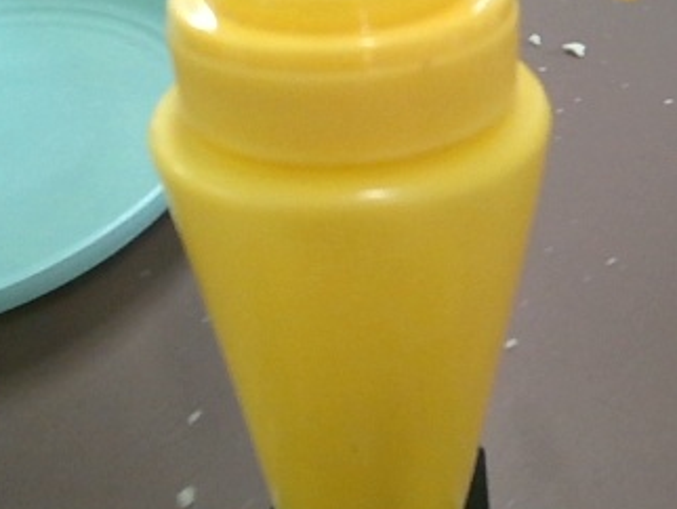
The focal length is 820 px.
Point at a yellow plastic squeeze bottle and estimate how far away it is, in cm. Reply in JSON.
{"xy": [347, 137], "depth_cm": 7.7}
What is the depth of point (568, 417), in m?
0.22
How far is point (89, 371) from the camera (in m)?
0.23
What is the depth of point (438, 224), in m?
0.08
